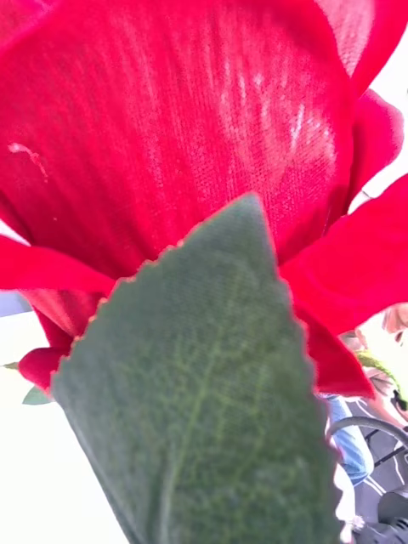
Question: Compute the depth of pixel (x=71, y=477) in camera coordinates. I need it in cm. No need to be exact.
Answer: around 42 cm

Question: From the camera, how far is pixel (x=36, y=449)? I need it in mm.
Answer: around 413 mm

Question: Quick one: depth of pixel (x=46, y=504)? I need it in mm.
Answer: around 376 mm

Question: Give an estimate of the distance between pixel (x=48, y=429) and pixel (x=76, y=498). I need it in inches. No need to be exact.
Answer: around 4 in

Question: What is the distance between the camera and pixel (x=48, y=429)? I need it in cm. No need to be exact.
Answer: around 44 cm

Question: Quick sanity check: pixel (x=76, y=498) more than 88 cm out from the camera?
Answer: no

